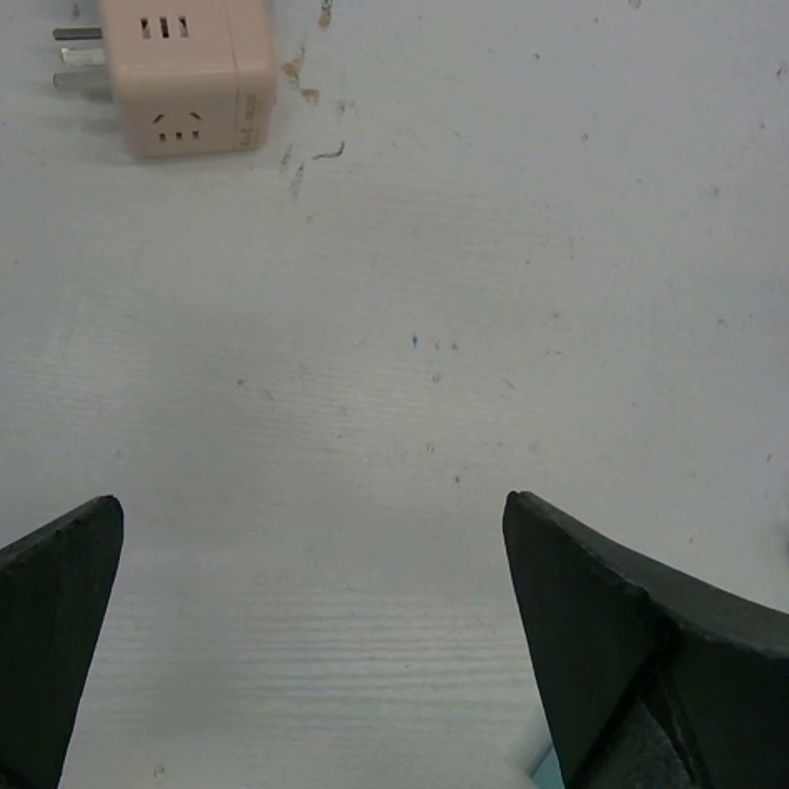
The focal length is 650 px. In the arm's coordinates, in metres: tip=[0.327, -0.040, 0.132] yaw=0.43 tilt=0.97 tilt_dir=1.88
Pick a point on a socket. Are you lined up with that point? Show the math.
Socket: pixel (185, 60)
Where the gripper would land if lowered straight down: (274, 488)
Offset right in the image: about -0.038 m
Offset up in the image: about 0.146 m
Image right, in the arm's axes = (cos(yaw), sin(yaw)) = (cos(0.43), sin(0.43)) = (0.909, 0.417)
Image up, in the arm's axes = (-sin(yaw), cos(yaw)) = (-0.417, 0.909)
Move = offset right * image right + offset up * image up = -0.038 * (0.909, 0.417) + 0.146 * (-0.417, 0.909) = (-0.095, 0.117) m
New position = tip + move = (0.327, -0.040) + (-0.095, 0.117) = (0.232, 0.077) m
Length of the move = sqrt((-0.095)^2 + 0.117^2) = 0.151 m
Lined up (within 0.02 m)? 0.151 >= 0.02, so no
